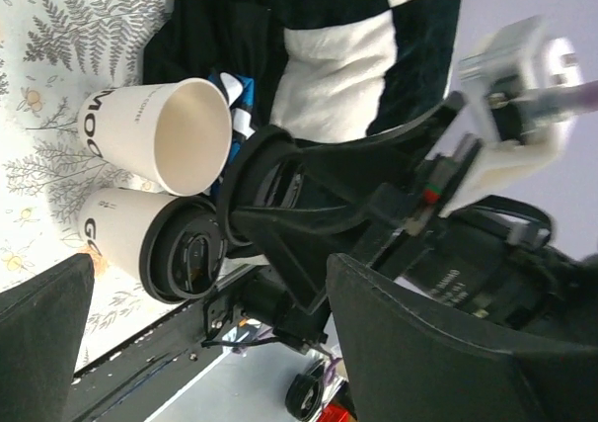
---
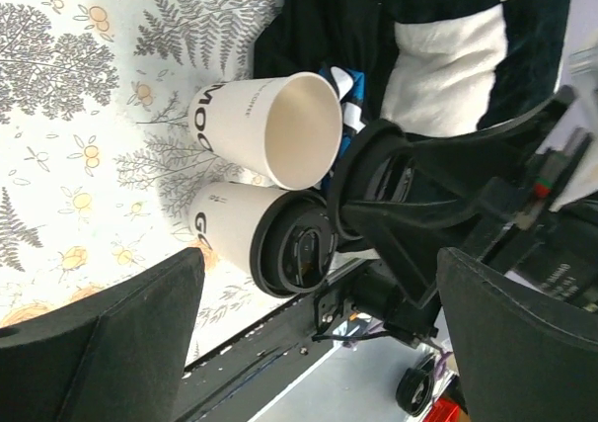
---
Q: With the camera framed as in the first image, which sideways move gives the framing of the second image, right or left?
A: left
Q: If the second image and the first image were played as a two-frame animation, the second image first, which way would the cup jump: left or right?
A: left
